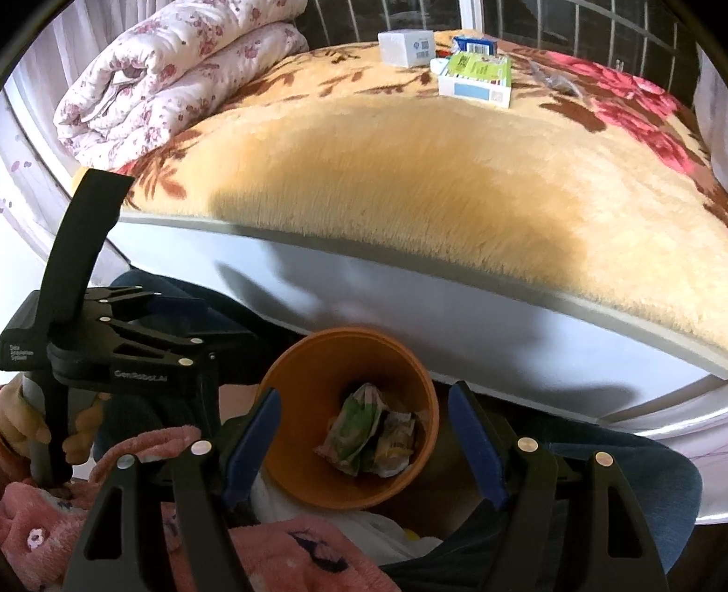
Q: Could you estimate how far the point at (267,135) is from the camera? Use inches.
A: 8.7 in or so.
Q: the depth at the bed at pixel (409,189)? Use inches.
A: About 6.4 in from the camera.
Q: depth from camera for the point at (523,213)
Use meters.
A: About 0.137 m from the camera.
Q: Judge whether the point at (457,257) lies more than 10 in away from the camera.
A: no
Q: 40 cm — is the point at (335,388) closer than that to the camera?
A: no
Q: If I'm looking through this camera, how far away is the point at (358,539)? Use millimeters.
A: The depth is 235 mm.
